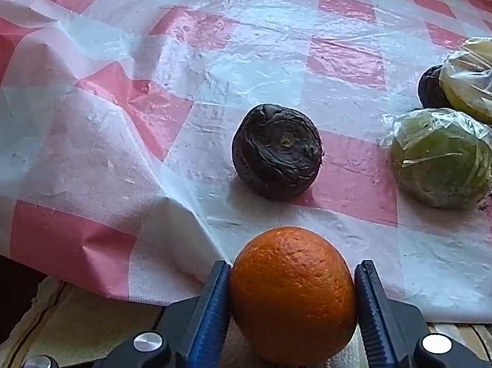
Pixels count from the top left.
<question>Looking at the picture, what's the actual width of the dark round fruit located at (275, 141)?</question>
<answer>0.039 metres</answer>
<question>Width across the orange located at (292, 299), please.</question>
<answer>0.036 metres</answer>
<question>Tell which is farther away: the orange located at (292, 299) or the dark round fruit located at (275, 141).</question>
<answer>the dark round fruit</answer>
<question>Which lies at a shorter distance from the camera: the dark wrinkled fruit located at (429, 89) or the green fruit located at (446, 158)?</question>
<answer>the green fruit</answer>
